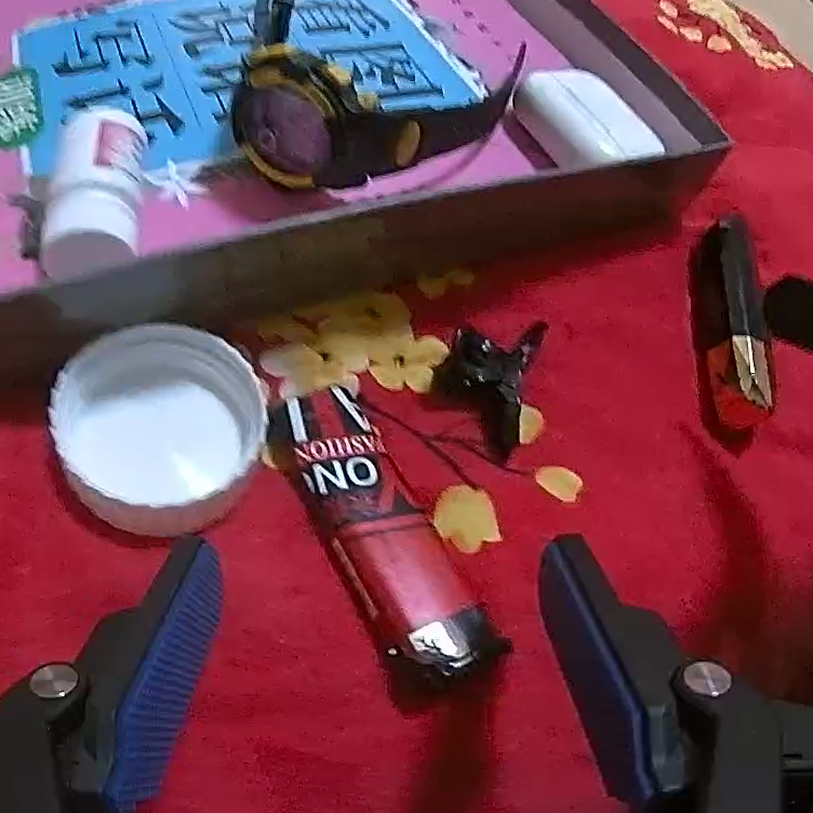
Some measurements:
Moving the white pill bottle near (92, 194) the greatest distance sideways to touch a side border, which border, left or right, would it touch?
right
Suppose the red lighter is centered in the frame; which way should the camera turn to center the white pill bottle near (92, 194) instead, right or left?
left
If a tool must reach the white bottle cap near (152, 427) from the side not facing the red lighter, is that right or left, from the camera's view?
left
Which has less clearance from the photo's top edge, the white pill bottle near (92, 194) or the red lighter?
the white pill bottle
After turning the picture upside down, would the white pill bottle near (92, 194) end up nearer the top edge than the white bottle cap near (152, 427)?
no
